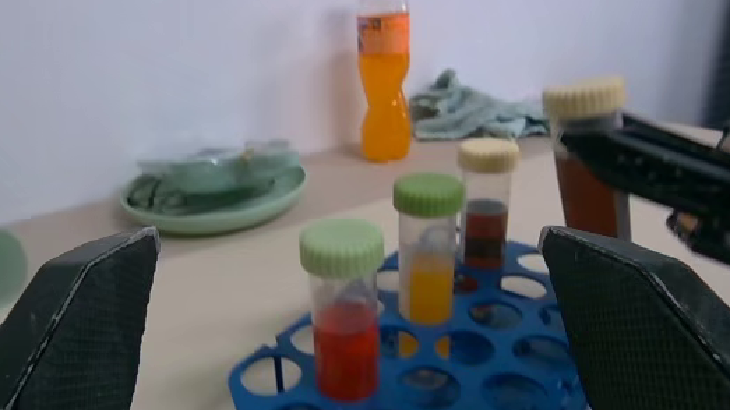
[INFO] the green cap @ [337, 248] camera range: 21 cm
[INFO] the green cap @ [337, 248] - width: 3 cm
